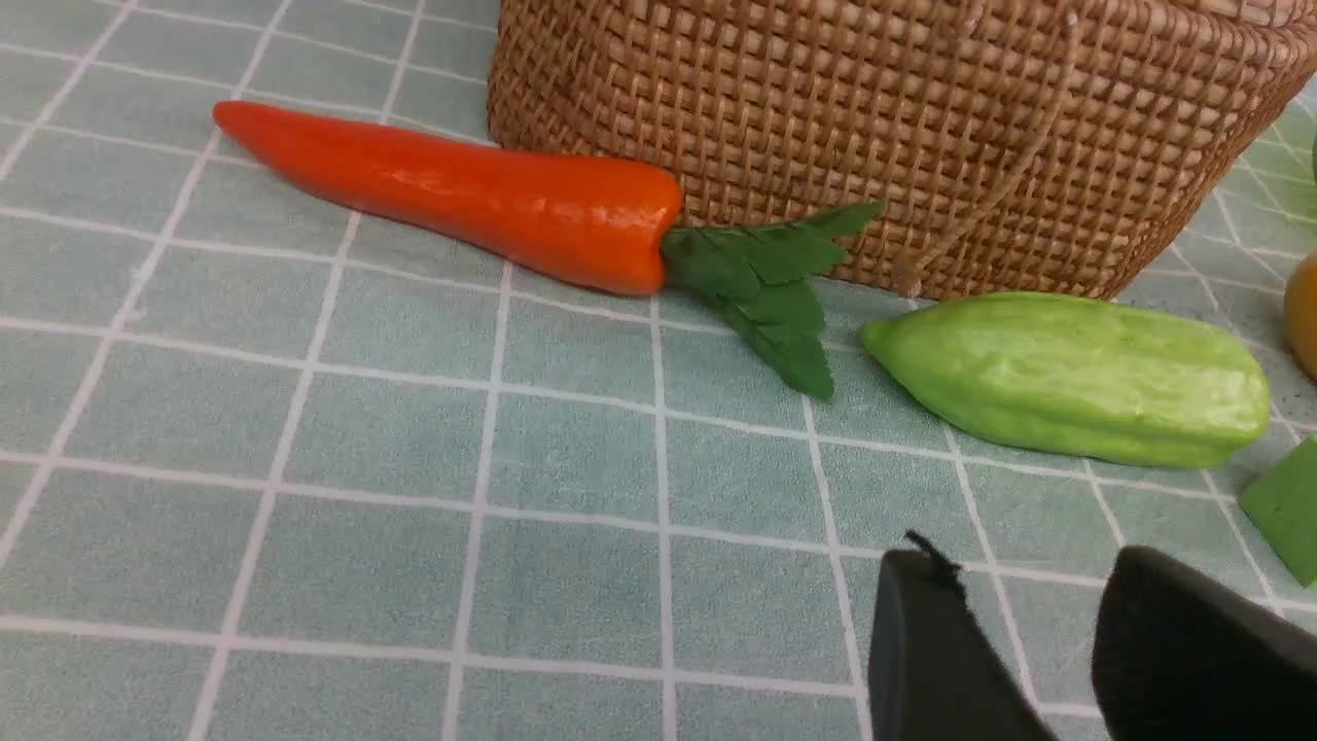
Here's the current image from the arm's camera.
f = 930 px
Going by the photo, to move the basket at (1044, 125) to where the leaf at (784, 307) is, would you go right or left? left
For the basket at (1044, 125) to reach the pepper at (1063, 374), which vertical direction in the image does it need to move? down
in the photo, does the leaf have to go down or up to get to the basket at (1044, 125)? up
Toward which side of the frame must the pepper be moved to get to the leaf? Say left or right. left
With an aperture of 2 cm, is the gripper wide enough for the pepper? no
